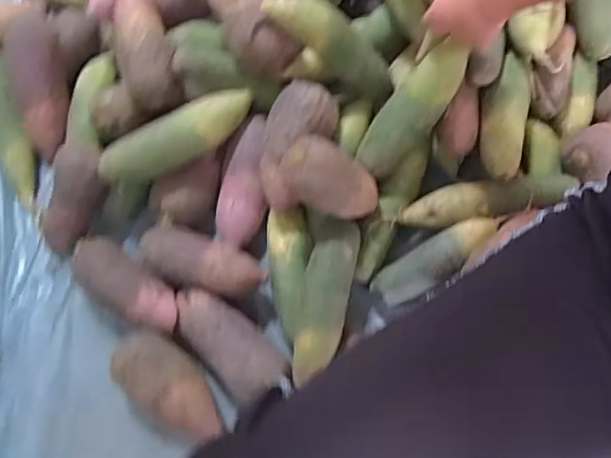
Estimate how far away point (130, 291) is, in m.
0.65
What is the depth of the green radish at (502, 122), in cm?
69.7
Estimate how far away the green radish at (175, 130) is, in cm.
70.9
